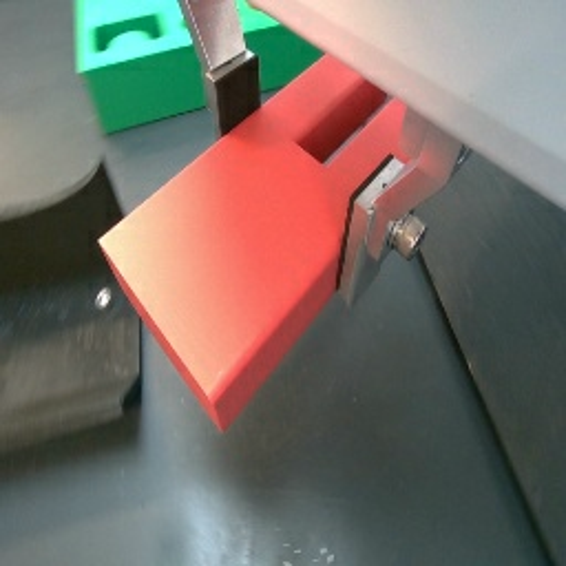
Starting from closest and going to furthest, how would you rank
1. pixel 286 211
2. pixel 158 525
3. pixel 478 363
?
pixel 286 211 < pixel 158 525 < pixel 478 363

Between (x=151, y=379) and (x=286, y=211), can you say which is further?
(x=151, y=379)

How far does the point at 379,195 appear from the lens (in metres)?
0.11

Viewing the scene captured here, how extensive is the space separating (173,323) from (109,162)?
25.1 cm

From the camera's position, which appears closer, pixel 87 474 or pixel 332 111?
pixel 332 111

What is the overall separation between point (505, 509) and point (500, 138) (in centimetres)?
19.1

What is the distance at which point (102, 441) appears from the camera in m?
0.20

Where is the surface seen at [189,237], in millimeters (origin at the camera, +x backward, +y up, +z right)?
(-129, 13, -33)

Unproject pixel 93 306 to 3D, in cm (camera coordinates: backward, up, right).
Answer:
(-23.8, -1.2, -12.6)

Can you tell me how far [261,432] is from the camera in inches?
8.16

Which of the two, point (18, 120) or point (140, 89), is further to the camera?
point (18, 120)

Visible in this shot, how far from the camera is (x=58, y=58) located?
0.39m

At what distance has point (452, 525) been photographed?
185mm

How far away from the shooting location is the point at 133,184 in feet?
0.99

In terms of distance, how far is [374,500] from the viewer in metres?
0.19

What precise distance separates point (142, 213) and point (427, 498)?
0.18 metres

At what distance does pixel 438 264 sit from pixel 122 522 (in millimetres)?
234

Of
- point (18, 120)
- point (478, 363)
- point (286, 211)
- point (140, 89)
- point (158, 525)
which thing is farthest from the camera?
point (18, 120)

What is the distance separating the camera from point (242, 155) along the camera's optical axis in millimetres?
148

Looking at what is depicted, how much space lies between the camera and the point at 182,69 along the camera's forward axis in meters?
0.32

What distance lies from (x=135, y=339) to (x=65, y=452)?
0.204ft

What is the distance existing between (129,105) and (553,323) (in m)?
0.35

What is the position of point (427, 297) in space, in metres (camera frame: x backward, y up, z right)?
(-0.249, -0.008, 0.109)
